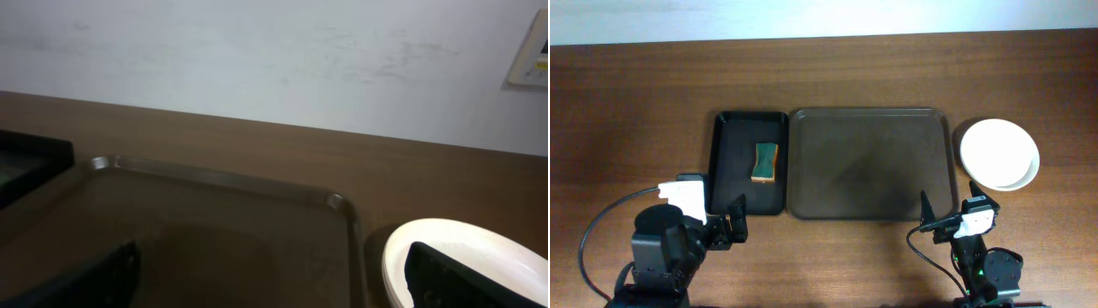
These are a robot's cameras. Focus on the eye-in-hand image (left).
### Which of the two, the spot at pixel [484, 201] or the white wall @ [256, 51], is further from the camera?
The white wall @ [256, 51].

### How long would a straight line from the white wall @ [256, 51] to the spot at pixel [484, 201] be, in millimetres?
480 millimetres.

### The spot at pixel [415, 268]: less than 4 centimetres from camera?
No.

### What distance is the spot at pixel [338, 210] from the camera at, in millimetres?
376 millimetres.

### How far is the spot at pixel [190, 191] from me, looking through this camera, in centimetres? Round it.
39 centimetres.

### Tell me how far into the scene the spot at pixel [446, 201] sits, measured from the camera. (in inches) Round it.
16 inches.

